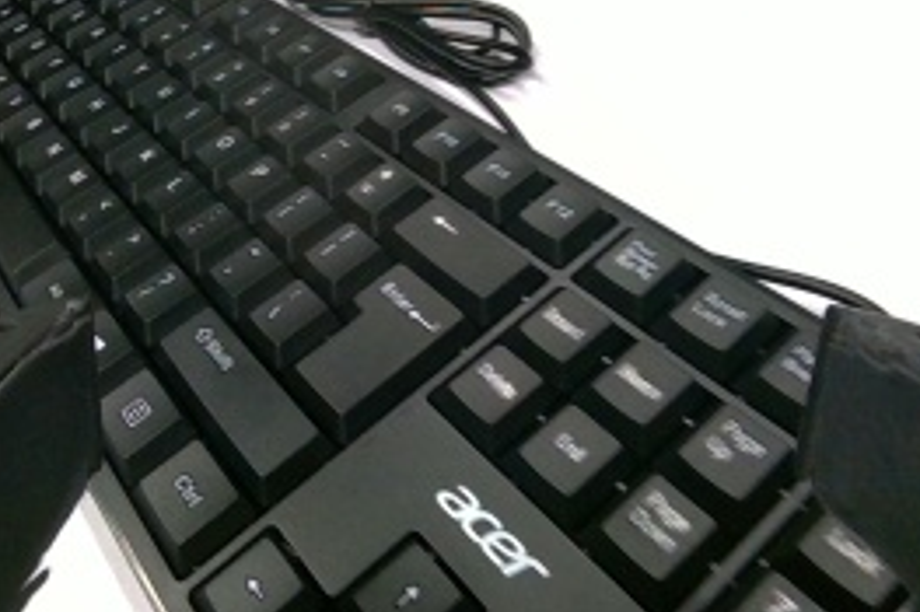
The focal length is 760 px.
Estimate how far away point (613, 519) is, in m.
0.125
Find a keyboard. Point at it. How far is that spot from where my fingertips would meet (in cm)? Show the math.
Where the fingertips would meet: at (430, 314), depth ≈ 11.2 cm
Keyboard: at (449, 484), depth ≈ 13.9 cm
Ahead = object depth - fingertip depth = 13.9 - 11.2 = 2.7 cm
Right of the fingertips ≈ 0.6 cm
Down from the fingertips ≈ 3.3 cm
Total distance = √(ahead² + right² + down²) = √(2.7² + 0.6² + 3.3²) = 4.3 cm
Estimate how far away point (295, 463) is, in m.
0.146
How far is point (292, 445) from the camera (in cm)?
14.7
